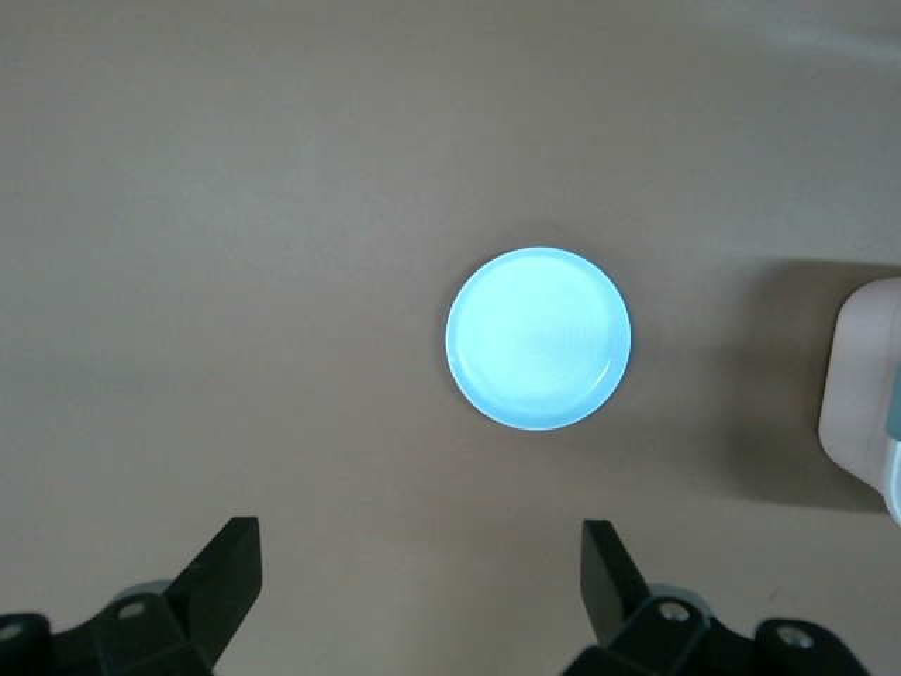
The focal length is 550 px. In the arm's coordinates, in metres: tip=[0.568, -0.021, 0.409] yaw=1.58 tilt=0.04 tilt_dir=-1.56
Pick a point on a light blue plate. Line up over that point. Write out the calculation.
Light blue plate: at (539, 334)
Where the gripper would land: (461, 369)
Offset right in the picture: about 0.081 m
Offset up in the picture: about 0.034 m
Picture right, in the arm's axes = (cos(yaw), sin(yaw)) = (cos(1.58), sin(1.58)) = (-0.009, 1.000)
Picture up, in the arm's axes = (-sin(yaw), cos(yaw)) = (-1.000, -0.009)
Move = offset right * picture right + offset up * picture up = 0.081 * (-0.009, 1.000) + 0.034 * (-1.000, -0.009) = (-0.035, 0.081) m
New position = tip + move = (0.568, -0.021) + (-0.035, 0.081) = (0.533, 0.060) m
Distance to move = sqrt((-0.035)^2 + 0.081^2) = 0.088 m
Already lined up (within 0.02 m)? 0.088 >= 0.02, so no
